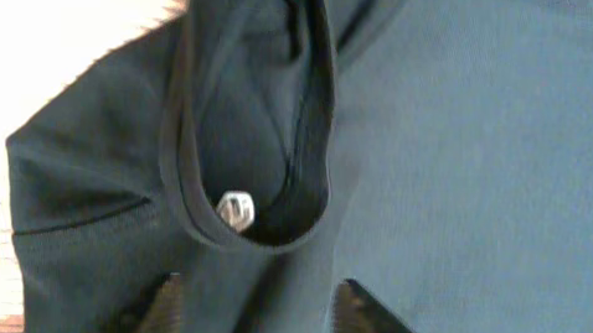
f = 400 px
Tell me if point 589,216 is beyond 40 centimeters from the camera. no
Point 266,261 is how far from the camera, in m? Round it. 0.18 meters
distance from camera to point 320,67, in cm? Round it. 15 centimeters
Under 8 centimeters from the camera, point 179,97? no
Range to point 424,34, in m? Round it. 0.17 meters
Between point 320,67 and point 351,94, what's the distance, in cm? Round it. 2 centimeters
